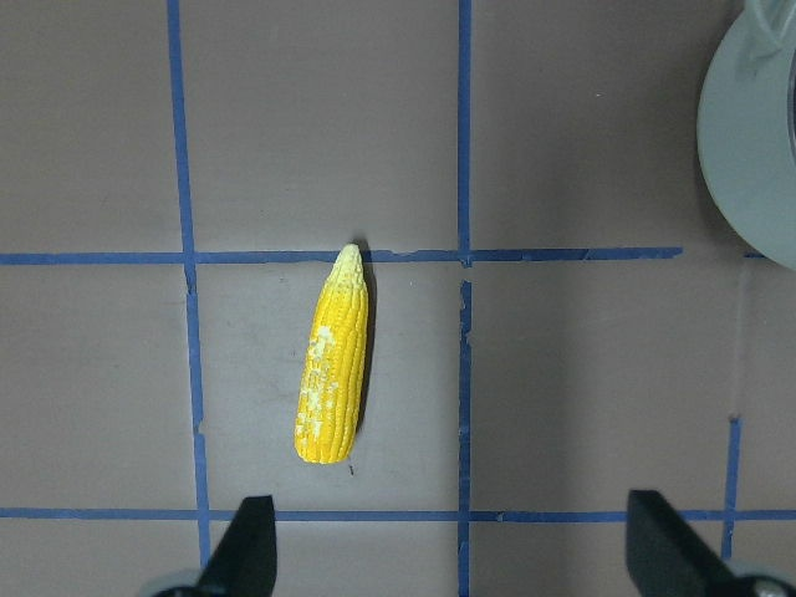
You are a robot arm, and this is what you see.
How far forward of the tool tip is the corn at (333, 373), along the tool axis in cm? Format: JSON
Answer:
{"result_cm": 30.2}
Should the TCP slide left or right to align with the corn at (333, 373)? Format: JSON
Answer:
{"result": "left"}
